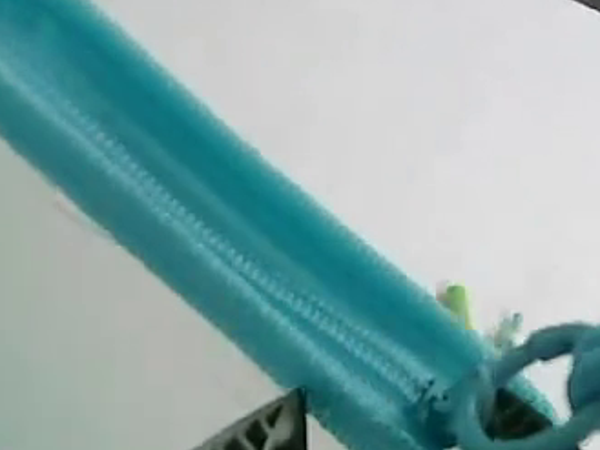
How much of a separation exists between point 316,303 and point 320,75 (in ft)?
0.797

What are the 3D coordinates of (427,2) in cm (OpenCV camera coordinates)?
(6.4, -11.1, 40.9)

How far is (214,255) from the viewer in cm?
14.2

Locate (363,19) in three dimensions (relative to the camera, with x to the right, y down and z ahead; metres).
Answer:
(0.030, -0.098, 0.393)

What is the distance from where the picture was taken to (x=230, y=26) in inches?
14.42

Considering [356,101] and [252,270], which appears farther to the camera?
[356,101]

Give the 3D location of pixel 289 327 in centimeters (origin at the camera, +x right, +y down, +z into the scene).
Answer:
(-0.2, 1.7, 14.0)

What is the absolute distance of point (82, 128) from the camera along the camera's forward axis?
149 millimetres

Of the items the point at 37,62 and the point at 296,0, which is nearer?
the point at 37,62

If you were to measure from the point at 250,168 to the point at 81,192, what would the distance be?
0.099 feet

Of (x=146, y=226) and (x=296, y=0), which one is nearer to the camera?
(x=146, y=226)

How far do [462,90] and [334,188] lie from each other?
0.091 m

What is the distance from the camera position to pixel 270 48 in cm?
37.0

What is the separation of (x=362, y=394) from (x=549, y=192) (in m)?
0.283

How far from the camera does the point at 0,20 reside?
0.520 feet

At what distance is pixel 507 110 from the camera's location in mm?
402

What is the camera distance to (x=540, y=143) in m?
0.402

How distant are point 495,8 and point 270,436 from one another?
0.353m

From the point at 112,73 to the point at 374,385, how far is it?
0.239 feet

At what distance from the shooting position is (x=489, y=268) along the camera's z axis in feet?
1.204

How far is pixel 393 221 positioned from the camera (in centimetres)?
35.9
